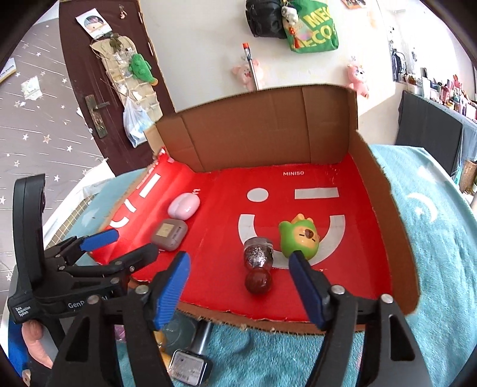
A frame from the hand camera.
To pick up the dark red round cap, how wide is it across? Answer: ~26 millimetres
In three-dimensional space, how far apart are the dark red round cap near (258, 282) and the grey bottle near (191, 357)? Answer: ~97 millimetres
Camera distance of the dark red round cap? Answer: ~155 millimetres
